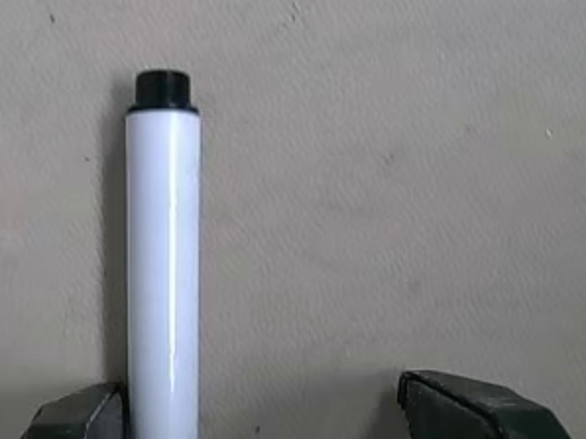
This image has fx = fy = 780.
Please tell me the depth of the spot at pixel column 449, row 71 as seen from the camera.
Around 11.0 centimetres.

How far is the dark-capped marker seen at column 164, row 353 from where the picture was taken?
Around 10.0 centimetres.

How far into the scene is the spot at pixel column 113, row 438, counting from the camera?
Around 9.6 centimetres.

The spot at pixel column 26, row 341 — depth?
Around 9.9 centimetres.

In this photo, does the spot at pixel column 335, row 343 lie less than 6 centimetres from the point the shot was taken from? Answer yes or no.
No.

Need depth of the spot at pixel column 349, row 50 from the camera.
Around 10.8 centimetres.

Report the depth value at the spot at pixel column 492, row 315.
Around 11.2 centimetres.

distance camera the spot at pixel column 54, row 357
Around 9.9 centimetres.

